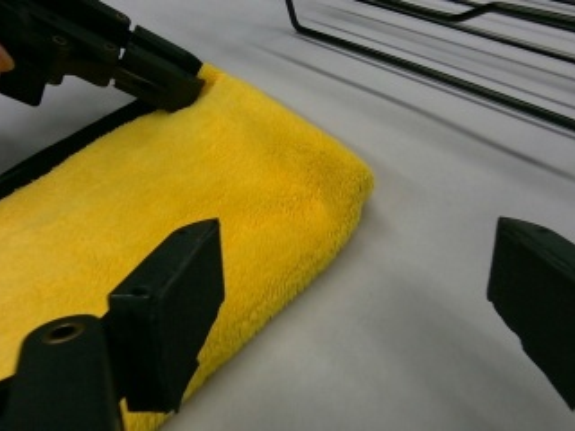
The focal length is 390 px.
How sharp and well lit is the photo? It is slightly soft and grainy, with fairly even lighting and faint shadows.
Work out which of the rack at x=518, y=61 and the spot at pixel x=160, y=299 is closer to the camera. The spot at pixel x=160, y=299 is nearer.
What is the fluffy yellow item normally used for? Wiping and drying surfaces
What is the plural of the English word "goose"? Geese
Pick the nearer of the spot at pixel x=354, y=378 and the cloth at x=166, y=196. The spot at pixel x=354, y=378 is nearer.
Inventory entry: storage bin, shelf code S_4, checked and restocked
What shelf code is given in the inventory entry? S_4
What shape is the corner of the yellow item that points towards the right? Rounded
